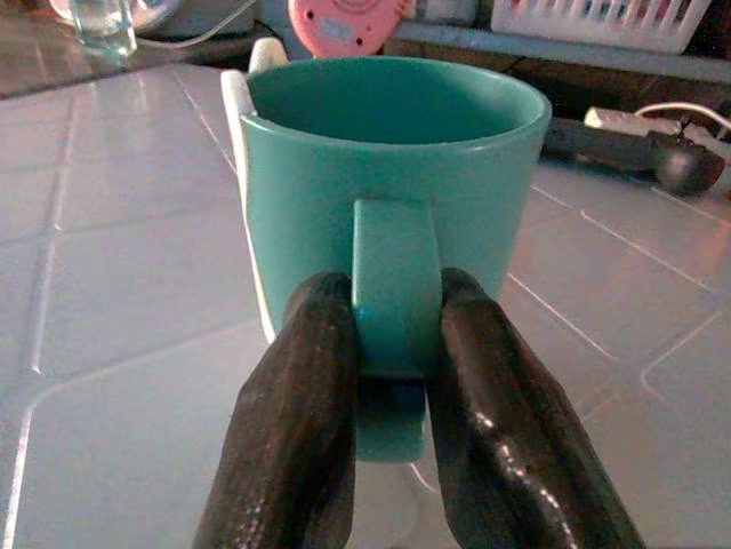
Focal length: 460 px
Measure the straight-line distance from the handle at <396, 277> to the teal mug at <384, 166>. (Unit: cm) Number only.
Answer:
2.3
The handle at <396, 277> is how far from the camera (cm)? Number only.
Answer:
7.7
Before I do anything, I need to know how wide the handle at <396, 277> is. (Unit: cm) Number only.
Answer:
1.4
